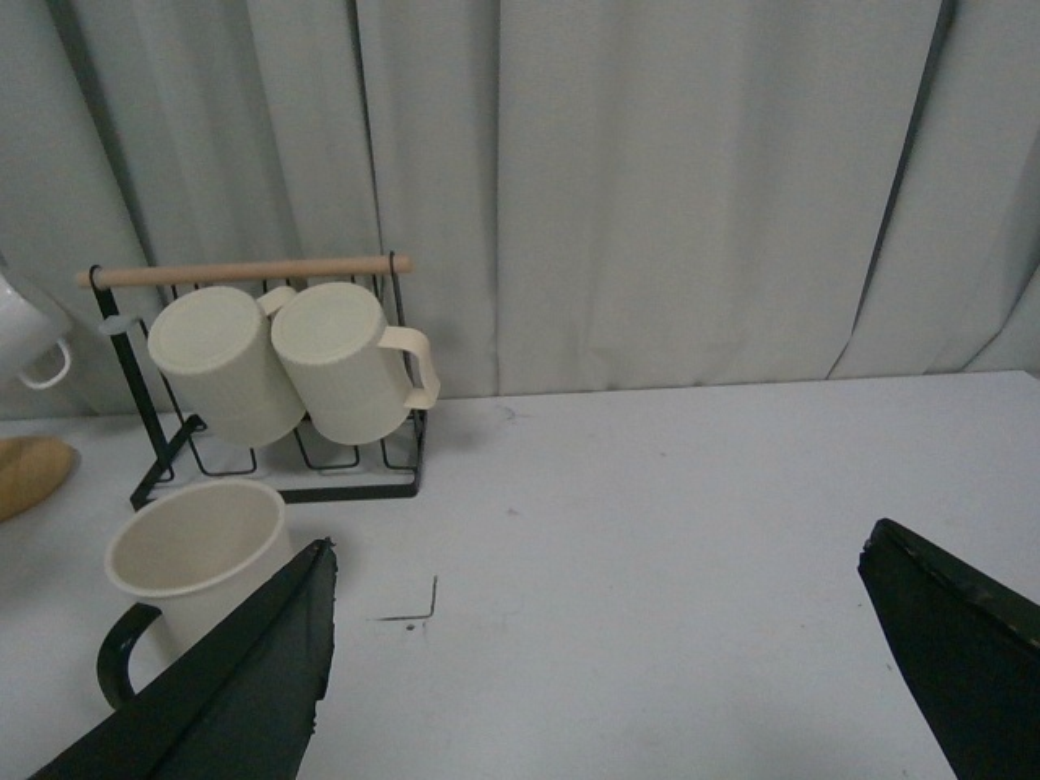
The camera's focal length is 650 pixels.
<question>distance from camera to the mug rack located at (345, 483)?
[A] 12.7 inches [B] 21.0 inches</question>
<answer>[B] 21.0 inches</answer>
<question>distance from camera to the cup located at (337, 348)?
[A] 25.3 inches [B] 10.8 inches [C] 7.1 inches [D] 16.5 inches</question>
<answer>[D] 16.5 inches</answer>
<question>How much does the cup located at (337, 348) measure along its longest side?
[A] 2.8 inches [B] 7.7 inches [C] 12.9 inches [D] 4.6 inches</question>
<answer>[D] 4.6 inches</answer>
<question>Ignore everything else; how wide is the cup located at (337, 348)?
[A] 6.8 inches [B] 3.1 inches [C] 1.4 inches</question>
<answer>[B] 3.1 inches</answer>
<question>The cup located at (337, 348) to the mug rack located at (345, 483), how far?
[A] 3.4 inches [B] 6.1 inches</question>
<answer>[B] 6.1 inches</answer>
